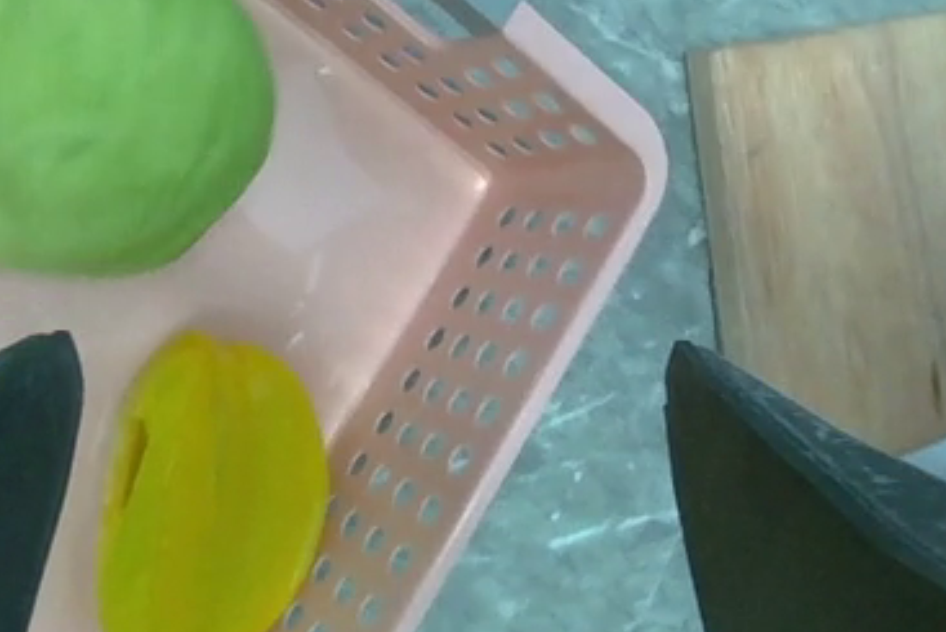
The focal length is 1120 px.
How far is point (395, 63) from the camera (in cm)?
32.6
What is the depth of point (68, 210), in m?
0.25
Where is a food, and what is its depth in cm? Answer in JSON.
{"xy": [50, 73], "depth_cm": 25.0}
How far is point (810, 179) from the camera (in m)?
0.42
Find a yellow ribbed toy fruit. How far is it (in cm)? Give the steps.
Position in the image: (215, 483)
Edge pixels: (109, 497), (320, 532)
Size in pixels = sqrt((320 - 109)^2 + (532 - 497)^2) = 214 px
Physical size: about 5.7 cm
Depth = focal length * physical size / size in pixels = 1120 * 5.7 / 214 = 29.8 cm
